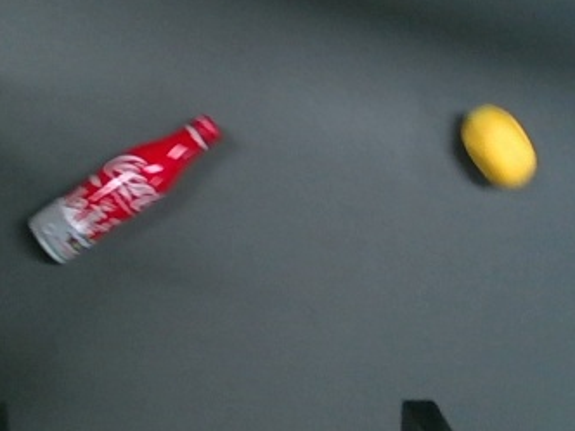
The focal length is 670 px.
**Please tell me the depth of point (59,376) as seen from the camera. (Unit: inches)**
That's 25.3 inches.

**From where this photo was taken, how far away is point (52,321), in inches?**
Approximately 25.1 inches.

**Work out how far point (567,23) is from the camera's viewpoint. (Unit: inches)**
About 27.3 inches.

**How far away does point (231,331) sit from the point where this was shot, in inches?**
About 26.2 inches.

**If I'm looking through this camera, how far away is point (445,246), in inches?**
About 27.2 inches from the camera.

